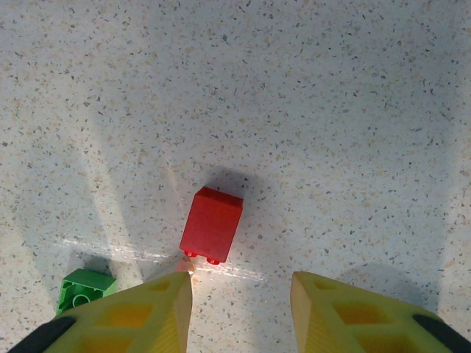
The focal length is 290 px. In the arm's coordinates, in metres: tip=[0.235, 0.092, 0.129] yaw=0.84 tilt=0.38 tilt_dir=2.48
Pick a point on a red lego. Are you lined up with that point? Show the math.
Red lego: pixel (211, 224)
Where the gripper would land: (244, 213)
Gap right in the image ≈ -0.021 m
Gap up in the image ≈ -0.001 m
Image right, in the arm's axes = (cos(yaw), sin(yaw)) = (cos(0.84), sin(0.84)) = (0.667, 0.745)
Image up, in the arm's axes = (-sin(yaw), cos(yaw)) = (-0.745, 0.667)
Move = gap right × image right + gap up × image up = -0.021 × (0.667, 0.745) + (-0.001) × (-0.745, 0.667) = (-0.013, -0.016) m
Goal = tip + move = (0.235, 0.092) + (-0.013, -0.016) = (0.222, 0.076) m
Distance to move = √((-0.013)² + (-0.016)²) = 0.021 m
Lined up (within 0.02 m)? 0.021 ≥ 0.02, so no
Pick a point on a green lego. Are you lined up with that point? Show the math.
Green lego: pixel (85, 287)
Where the gripper would land: (244, 213)
Gap right in the image ≈ -0.118 m
Gap up in the image ≈ -0.053 m
Image right, in the arm's axes = (cos(yaw), sin(yaw)) = (cos(0.84), sin(0.84)) = (0.667, 0.745)
Image up, in the arm's axes = (-sin(yaw), cos(yaw)) = (-0.745, 0.667)
Move = gap right × image right + gap up × image up = -0.118 × (0.667, 0.745) + (-0.053) × (-0.745, 0.667) = (-0.039, -0.123) m
Goal = tip + move = (0.235, 0.092) + (-0.039, -0.123) = (0.196, -0.031) m
Distance to move = √((-0.039)² + (-0.123)²) = 0.129 m
Lined up (within 0.02 m)? 0.129 ≥ 0.02, so no
